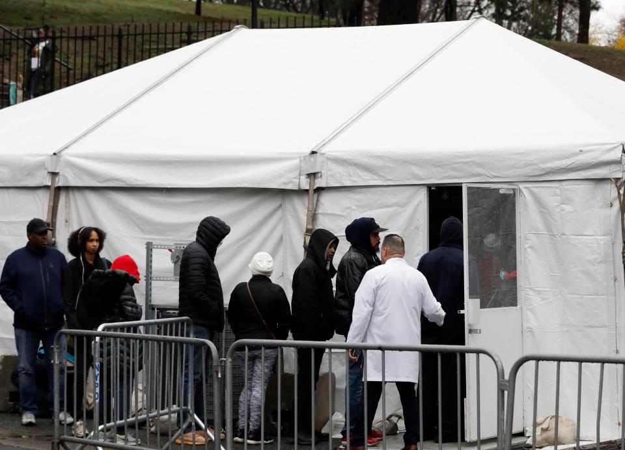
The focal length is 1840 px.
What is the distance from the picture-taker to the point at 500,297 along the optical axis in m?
16.0

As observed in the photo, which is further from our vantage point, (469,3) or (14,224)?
(469,3)

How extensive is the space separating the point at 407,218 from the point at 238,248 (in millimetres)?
2012

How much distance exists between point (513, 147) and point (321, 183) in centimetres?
191

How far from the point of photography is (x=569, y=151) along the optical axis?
625 inches

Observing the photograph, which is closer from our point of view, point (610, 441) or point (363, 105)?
point (610, 441)

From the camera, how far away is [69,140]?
19.4m

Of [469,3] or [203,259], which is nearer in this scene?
[203,259]

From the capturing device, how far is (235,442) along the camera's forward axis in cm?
1552

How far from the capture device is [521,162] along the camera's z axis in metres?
16.1

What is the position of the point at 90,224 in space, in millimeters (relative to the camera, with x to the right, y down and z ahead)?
(-2309, -3, 19125)

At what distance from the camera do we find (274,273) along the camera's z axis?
701 inches

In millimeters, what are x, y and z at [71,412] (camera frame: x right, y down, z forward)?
(-2498, 1945, 19016)

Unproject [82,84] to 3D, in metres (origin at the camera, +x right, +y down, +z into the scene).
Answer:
(-3.02, -1.85, 24.09)

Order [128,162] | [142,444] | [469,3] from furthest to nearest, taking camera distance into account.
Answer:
1. [469,3]
2. [128,162]
3. [142,444]

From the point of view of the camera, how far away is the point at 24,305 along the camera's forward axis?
17.1m

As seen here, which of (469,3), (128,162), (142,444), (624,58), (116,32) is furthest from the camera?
(469,3)

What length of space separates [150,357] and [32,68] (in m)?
23.2

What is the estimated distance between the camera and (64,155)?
18.9m

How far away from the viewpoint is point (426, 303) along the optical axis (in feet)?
46.5

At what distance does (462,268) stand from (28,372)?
4237mm

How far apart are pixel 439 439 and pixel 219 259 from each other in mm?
7070

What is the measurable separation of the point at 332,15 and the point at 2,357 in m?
50.2
